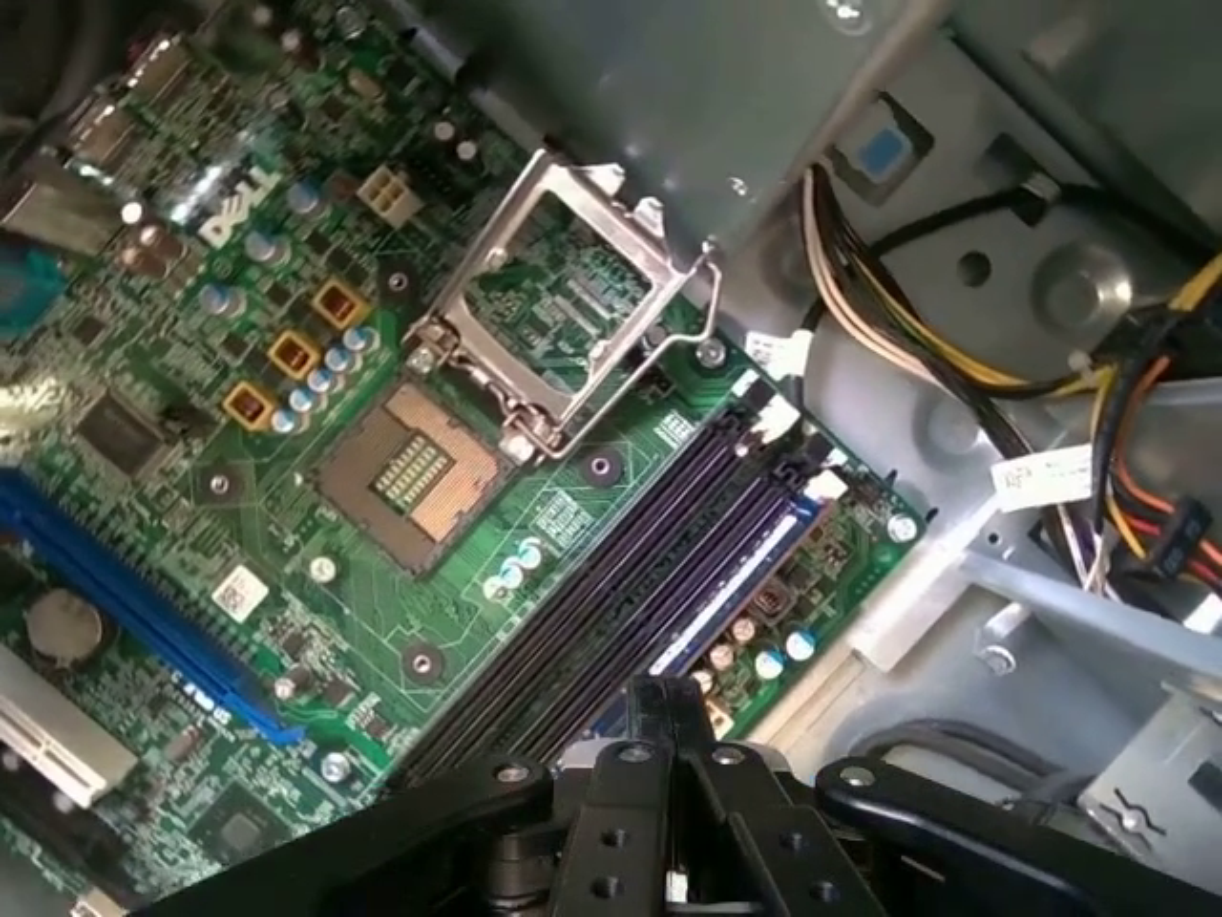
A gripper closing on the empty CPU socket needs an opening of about 41 mm.
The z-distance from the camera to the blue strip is 191 mm.
